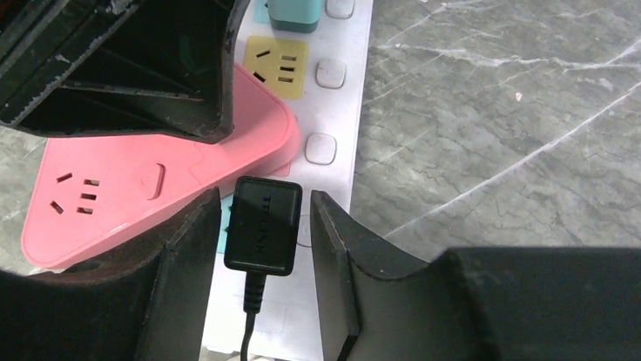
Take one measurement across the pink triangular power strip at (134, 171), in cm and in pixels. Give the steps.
Real span ≈ 12.8 cm
Endpoints: (27, 216), (288, 107)
Apparent span = √((288 − 27)² + (216 − 107)²) = 283 px
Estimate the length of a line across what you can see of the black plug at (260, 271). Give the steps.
Real span ≈ 2.2 cm
Endpoints: (227, 266), (286, 275)
Apparent span = √((286 − 227)² + (275 − 266)²) = 60 px
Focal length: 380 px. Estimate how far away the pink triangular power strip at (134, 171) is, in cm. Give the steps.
Depth = focal length × real span / apparent span = 380 × 12.8 / 283 = 17.2 cm
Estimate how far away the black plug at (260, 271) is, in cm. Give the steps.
Depth = focal length × real span / apparent span = 380 × 2.2 / 60 = 13.9 cm
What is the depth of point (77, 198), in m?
0.167
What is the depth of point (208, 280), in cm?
12.0
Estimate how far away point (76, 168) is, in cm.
17.0
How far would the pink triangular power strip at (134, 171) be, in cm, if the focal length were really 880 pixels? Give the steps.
Depth = focal length × real span / apparent span = 880 × 12.8 / 283 = 39.8 cm
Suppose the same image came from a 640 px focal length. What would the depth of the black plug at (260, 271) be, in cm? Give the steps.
Depth = focal length × real span / apparent span = 640 × 2.2 / 60 = 23.5 cm
